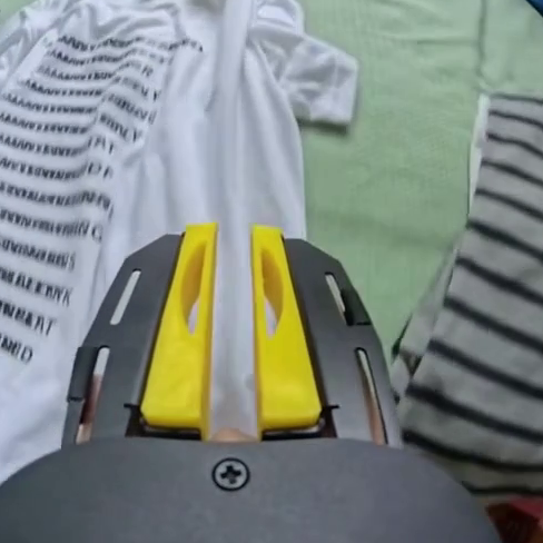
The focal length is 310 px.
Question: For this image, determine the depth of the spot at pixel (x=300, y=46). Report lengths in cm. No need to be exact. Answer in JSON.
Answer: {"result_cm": 24}

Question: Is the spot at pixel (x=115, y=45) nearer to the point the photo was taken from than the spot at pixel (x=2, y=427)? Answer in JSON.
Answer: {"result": false}

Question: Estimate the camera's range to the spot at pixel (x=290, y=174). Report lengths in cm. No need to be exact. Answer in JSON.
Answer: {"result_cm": 22}

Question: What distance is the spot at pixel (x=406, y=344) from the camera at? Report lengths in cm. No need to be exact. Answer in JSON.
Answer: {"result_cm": 20}

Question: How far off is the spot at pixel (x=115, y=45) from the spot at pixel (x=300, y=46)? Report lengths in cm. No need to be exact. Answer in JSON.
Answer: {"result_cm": 21}

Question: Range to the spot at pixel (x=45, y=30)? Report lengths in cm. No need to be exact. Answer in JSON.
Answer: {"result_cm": 25}

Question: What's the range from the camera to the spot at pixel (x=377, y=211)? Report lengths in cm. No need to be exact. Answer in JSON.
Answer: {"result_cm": 23}

